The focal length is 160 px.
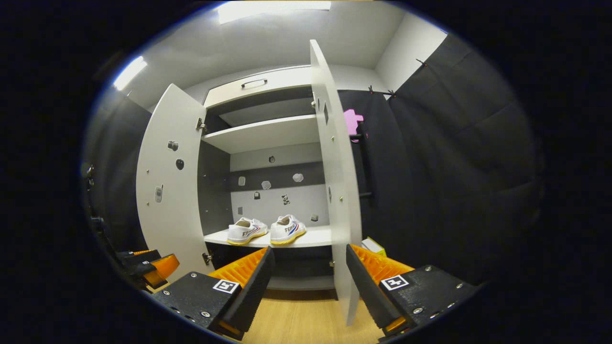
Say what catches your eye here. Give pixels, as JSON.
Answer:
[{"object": "small box", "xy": [373, 246]}]

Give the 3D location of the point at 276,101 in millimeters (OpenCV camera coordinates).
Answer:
(-139, -392, 622)

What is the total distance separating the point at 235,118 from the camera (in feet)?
2.289

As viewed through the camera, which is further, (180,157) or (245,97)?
(245,97)

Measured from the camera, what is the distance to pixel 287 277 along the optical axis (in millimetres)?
465

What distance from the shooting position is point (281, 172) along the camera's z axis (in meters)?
0.757

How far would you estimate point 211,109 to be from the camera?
552 mm

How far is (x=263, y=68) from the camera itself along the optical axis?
5.652ft

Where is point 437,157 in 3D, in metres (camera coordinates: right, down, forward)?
(0.782, -0.122, 0.658)

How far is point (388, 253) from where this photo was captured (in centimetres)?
75.9

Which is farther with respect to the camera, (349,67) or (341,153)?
(349,67)

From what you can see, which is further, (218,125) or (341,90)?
(341,90)

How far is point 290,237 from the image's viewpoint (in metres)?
0.429

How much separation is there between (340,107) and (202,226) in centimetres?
63.1

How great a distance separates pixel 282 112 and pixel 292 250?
2.594 feet

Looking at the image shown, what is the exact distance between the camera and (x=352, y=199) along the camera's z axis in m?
0.174

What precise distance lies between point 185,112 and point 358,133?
0.979 metres

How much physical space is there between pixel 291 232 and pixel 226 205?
432mm
